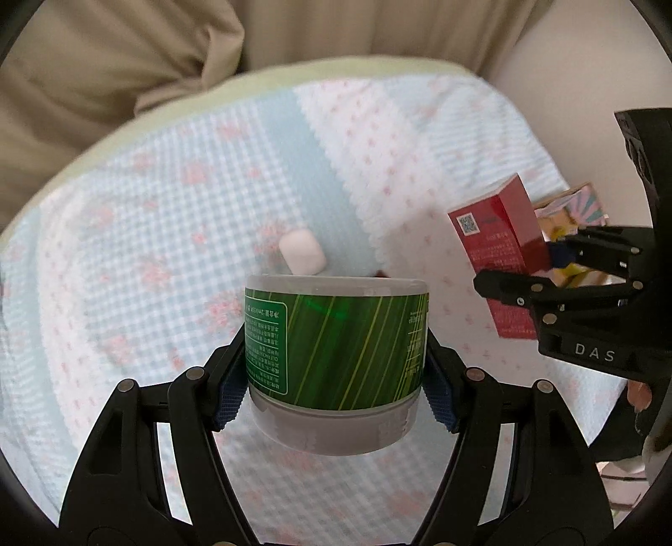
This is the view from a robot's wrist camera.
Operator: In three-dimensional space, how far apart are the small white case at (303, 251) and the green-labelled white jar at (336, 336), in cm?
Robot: 23.3 centimeters
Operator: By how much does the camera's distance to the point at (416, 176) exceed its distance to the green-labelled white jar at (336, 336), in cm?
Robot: 28.6 centimeters
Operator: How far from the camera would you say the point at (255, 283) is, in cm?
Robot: 8.4 centimeters
